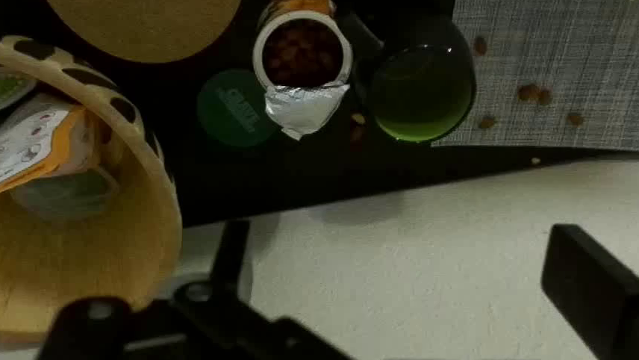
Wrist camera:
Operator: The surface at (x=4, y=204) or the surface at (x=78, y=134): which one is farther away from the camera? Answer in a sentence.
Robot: The surface at (x=4, y=204), it's more distant.
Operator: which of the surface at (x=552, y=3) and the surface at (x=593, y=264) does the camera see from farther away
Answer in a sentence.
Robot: The surface at (x=552, y=3) is the farther one.
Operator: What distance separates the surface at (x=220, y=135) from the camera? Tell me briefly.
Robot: Looks like 577 mm.
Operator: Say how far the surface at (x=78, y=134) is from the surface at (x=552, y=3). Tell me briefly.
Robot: Straight line: 431 mm.
